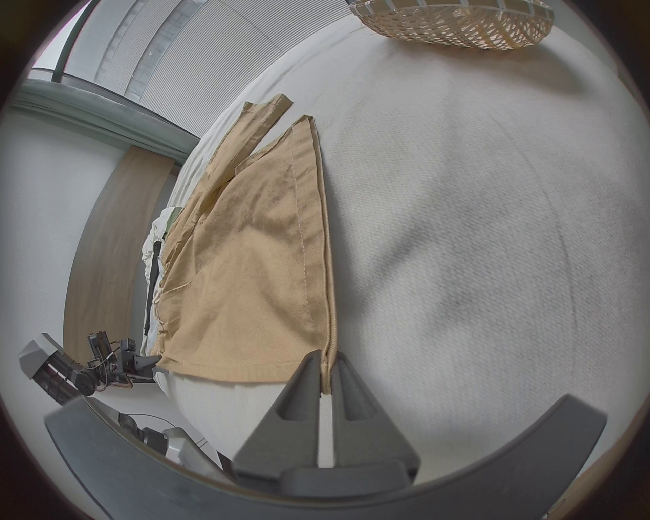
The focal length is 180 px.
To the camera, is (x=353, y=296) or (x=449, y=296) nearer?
(x=449, y=296)

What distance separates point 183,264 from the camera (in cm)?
24.6

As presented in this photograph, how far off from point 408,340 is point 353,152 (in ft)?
0.450

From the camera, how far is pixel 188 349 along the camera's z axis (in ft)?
0.645

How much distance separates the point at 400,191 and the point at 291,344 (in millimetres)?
123

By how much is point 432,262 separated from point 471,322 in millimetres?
36

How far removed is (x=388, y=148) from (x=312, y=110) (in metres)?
0.149

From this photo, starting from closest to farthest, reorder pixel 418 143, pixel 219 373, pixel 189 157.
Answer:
1. pixel 418 143
2. pixel 219 373
3. pixel 189 157

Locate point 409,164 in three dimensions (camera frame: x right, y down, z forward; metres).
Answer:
(0.056, -0.062, 0.098)

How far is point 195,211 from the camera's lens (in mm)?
254

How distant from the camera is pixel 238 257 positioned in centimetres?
16.6

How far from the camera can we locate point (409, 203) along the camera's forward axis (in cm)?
9.4

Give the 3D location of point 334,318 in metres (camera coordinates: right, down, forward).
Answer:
(0.006, 0.031, 0.092)

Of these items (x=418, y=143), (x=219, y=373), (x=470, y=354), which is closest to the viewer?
(x=470, y=354)

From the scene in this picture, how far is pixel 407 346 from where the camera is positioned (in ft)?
0.260

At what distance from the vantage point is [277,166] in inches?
5.87

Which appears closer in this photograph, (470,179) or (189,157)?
(470,179)

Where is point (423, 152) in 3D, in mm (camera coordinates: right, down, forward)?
(66, -71, 94)

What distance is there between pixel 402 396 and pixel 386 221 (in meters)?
0.099

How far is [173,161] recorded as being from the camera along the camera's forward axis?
0.955m

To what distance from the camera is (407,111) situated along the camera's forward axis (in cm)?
10.6

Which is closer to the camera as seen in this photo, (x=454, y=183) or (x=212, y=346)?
(x=454, y=183)

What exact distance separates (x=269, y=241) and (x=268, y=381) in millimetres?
110
